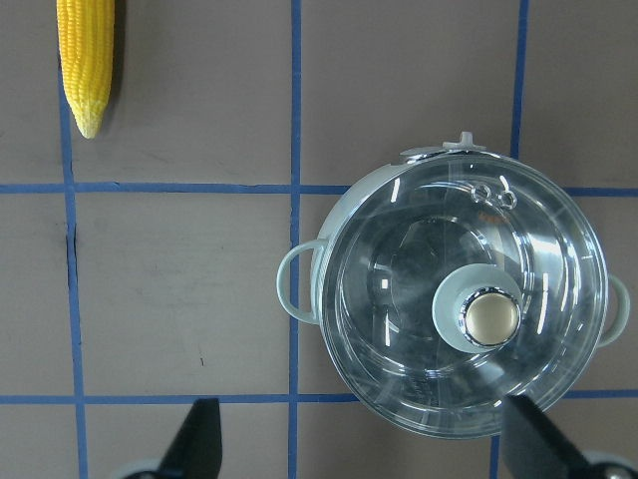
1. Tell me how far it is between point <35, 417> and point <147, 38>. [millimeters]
436 millimetres
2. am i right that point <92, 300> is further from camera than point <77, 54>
Yep
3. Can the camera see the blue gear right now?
Nope
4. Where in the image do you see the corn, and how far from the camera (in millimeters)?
<86, 60>, 438 millimetres
